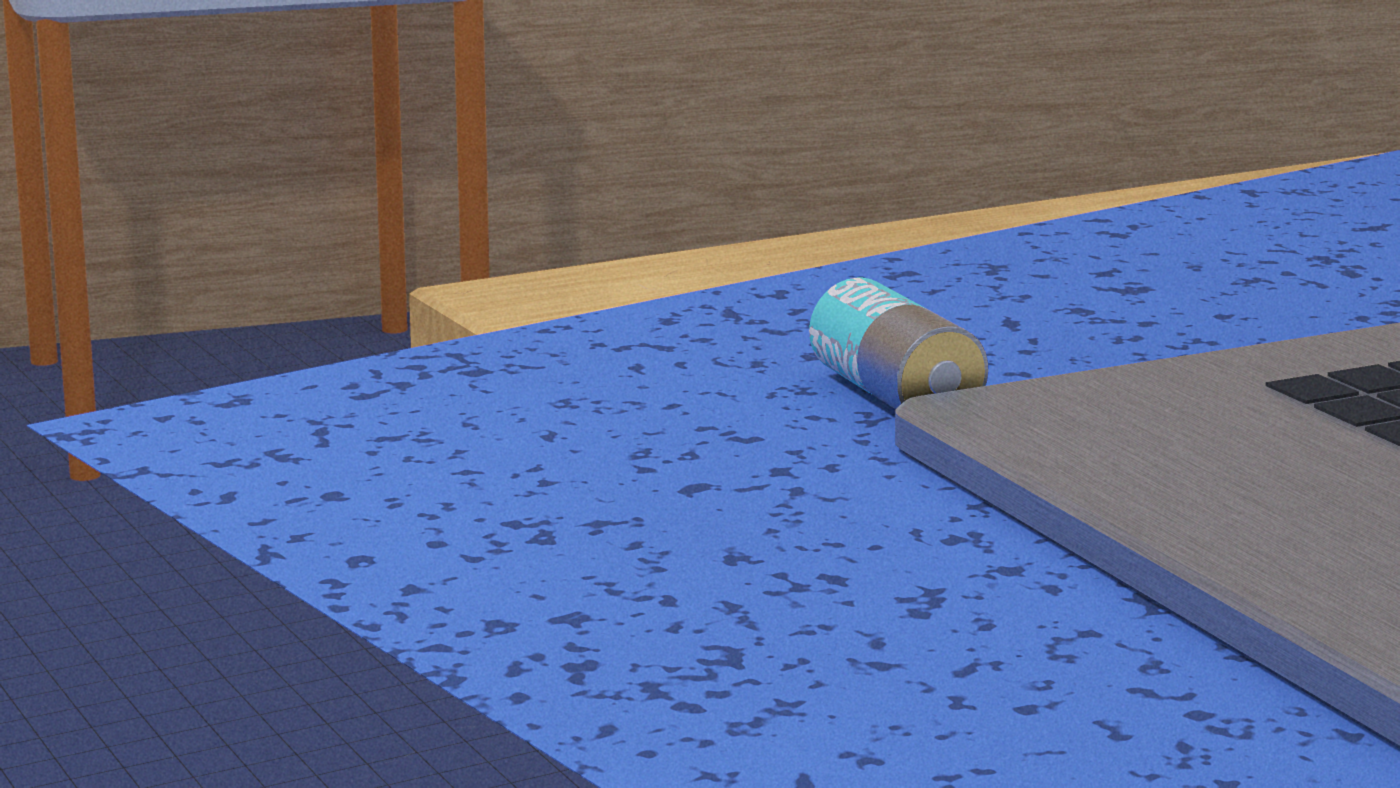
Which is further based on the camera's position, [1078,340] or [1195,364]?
[1078,340]

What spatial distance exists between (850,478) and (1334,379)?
5.09 inches

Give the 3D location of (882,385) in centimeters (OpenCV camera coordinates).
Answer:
(4.5, -0.2, 67.3)

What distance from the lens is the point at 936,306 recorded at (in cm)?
77.8

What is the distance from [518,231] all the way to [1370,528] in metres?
2.537

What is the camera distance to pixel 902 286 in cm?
79.8

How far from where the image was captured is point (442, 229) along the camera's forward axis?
304.7 centimetres

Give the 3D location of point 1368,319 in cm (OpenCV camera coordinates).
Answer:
(18.9, -2.1, 76.6)

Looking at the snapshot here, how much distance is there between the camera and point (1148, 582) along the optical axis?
56.3cm

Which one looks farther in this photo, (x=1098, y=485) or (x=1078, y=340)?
(x=1078, y=340)

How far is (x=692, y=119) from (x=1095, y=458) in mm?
2513

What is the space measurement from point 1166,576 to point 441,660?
0.490 feet

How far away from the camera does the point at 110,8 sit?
239.7 centimetres

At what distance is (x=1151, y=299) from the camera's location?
30.90 inches

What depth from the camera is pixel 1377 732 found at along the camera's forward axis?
0.500m

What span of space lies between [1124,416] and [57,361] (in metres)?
2.369

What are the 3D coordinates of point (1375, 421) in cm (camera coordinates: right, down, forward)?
(16.0, 0.7, 64.0)

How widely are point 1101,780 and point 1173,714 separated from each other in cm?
3.3

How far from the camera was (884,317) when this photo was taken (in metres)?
0.681

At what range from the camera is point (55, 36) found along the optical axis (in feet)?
7.858

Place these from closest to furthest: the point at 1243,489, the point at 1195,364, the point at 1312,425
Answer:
the point at 1243,489
the point at 1312,425
the point at 1195,364

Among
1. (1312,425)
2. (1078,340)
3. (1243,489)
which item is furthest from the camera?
(1078,340)
